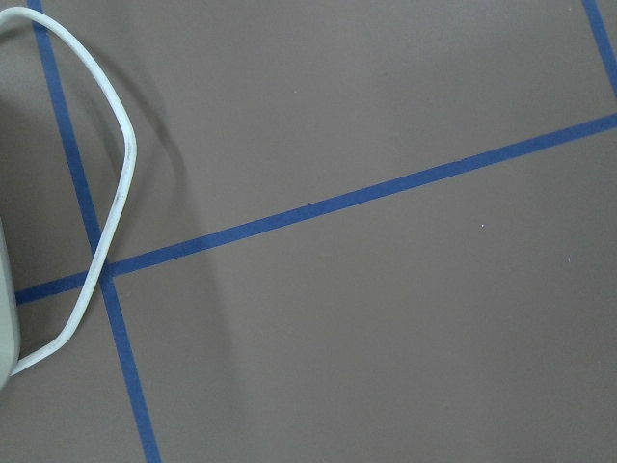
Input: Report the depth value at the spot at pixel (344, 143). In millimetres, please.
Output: 325 mm
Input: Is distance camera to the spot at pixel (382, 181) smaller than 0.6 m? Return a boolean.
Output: true
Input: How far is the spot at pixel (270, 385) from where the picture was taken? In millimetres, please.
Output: 314 mm
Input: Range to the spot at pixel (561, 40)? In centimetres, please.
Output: 33.1 cm
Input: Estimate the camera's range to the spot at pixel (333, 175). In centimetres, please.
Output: 32.4 cm
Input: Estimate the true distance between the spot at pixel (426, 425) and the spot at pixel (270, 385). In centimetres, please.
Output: 11.3 cm
